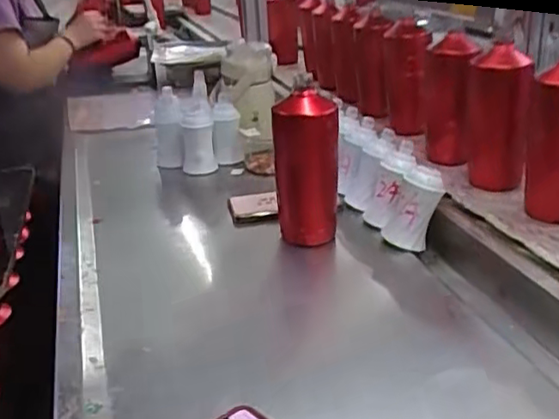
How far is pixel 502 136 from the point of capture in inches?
33.78

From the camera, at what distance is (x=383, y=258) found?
814 millimetres

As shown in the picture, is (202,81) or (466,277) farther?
(202,81)

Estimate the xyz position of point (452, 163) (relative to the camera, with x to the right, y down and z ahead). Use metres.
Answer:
(0.289, -0.077, 0.988)

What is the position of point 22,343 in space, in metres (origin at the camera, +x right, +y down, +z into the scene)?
(-0.402, 0.211, 0.965)

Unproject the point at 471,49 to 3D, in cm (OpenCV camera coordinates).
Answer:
(29.9, -24.9, 92.3)

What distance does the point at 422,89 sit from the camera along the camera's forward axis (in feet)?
3.28

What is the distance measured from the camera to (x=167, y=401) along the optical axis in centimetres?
115.8

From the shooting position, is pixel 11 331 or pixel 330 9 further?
pixel 330 9

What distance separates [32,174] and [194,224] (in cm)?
51.7

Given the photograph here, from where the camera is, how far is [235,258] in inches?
43.49

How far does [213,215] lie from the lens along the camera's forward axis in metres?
1.15

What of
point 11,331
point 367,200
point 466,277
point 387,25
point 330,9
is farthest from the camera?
point 330,9

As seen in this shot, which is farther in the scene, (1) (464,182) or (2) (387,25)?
(2) (387,25)

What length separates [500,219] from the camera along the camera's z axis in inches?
30.17

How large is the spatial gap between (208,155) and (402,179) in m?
0.41

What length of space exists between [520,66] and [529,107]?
61mm

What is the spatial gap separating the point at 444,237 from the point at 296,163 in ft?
0.73

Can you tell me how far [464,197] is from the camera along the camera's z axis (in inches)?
34.38

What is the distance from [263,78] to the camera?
3.926ft

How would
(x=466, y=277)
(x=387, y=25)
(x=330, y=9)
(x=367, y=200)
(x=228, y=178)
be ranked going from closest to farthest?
(x=466, y=277) < (x=367, y=200) < (x=228, y=178) < (x=387, y=25) < (x=330, y=9)

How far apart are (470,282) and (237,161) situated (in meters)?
0.56

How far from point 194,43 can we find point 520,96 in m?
1.30
